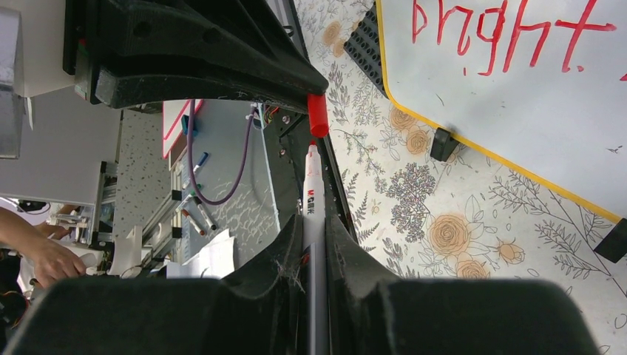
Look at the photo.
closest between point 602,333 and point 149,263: point 602,333
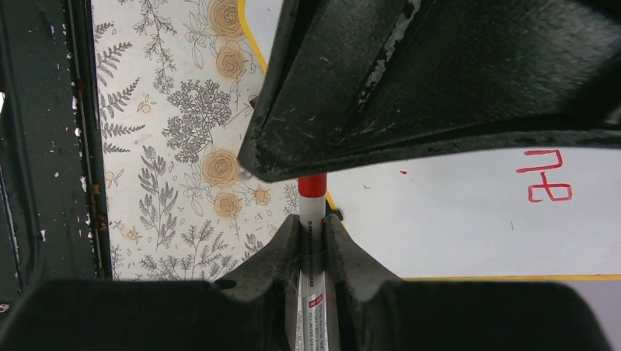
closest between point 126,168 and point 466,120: point 466,120
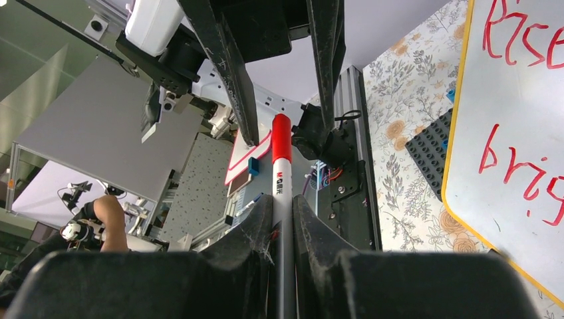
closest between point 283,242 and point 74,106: point 283,242
